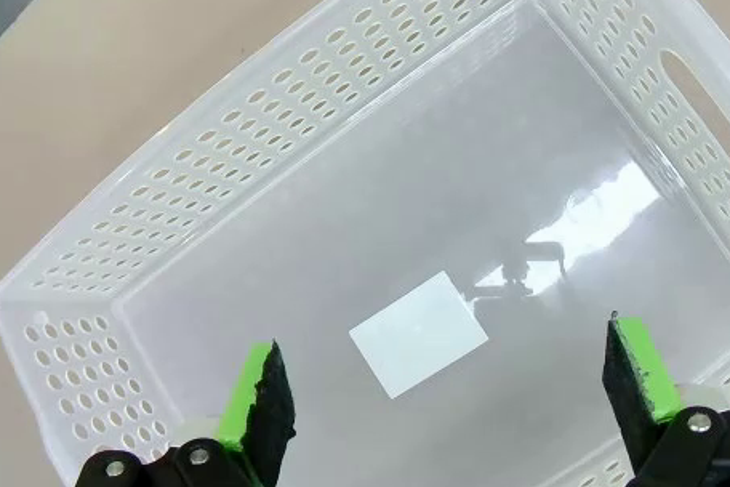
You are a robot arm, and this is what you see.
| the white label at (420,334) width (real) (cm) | 4 |
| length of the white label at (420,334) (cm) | 5 |
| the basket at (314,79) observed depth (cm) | 21 |
